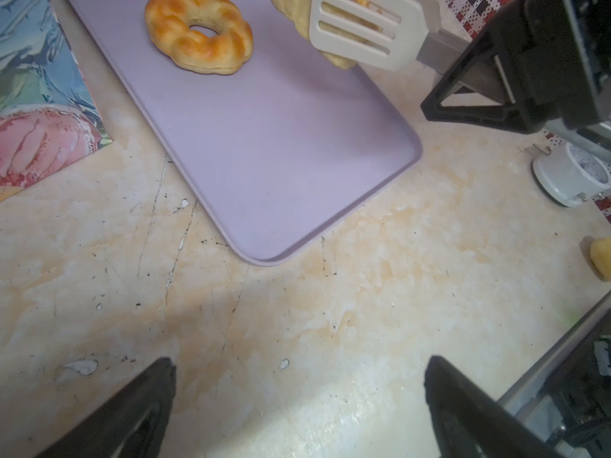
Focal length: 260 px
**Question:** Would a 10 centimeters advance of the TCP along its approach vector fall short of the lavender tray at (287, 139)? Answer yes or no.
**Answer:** Yes

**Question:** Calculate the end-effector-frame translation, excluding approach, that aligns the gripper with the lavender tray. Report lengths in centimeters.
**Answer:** Left 0.9 centimeters; up 4.3 centimeters

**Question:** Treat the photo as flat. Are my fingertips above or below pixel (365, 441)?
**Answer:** Above

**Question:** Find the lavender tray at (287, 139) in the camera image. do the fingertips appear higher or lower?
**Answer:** Lower

